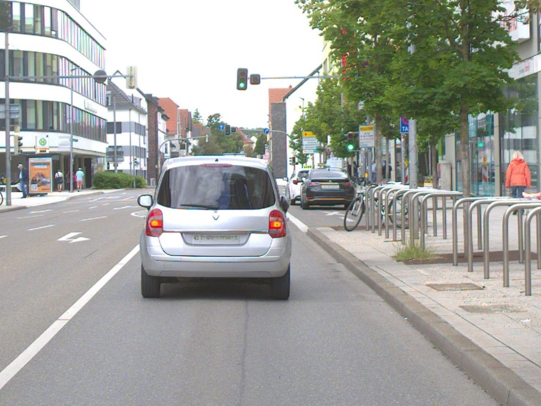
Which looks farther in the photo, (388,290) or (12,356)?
(388,290)

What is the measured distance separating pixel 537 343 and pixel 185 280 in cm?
519

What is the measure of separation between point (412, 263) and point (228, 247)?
6088 mm

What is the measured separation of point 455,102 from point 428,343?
28.8 ft

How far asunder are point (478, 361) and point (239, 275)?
5394mm

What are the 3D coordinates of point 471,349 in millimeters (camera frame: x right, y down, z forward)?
(1535, 1108, 12509)

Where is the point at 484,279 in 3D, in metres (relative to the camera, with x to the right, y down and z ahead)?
(2.57, 0.91, 19.67)

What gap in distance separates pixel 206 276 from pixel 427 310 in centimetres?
251

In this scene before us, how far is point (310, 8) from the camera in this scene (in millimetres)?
34112

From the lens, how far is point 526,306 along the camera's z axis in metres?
16.0

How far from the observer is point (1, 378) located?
453 inches

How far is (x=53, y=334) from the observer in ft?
47.7

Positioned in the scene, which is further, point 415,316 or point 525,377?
point 415,316

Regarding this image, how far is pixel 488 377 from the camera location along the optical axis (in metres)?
11.4

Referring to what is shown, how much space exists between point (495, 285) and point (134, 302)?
418 cm

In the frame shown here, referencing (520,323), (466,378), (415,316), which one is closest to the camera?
(466,378)

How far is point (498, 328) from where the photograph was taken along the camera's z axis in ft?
46.1

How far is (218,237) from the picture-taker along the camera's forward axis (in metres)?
17.0

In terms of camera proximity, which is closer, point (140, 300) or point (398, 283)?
point (140, 300)

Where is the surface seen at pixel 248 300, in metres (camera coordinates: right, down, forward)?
(-0.25, 1.08, 18.30)

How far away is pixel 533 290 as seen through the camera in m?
17.8

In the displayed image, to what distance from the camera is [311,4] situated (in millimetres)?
34197

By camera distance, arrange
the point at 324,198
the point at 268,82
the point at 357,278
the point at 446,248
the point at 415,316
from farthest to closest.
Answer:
the point at 268,82 > the point at 324,198 > the point at 446,248 > the point at 357,278 > the point at 415,316
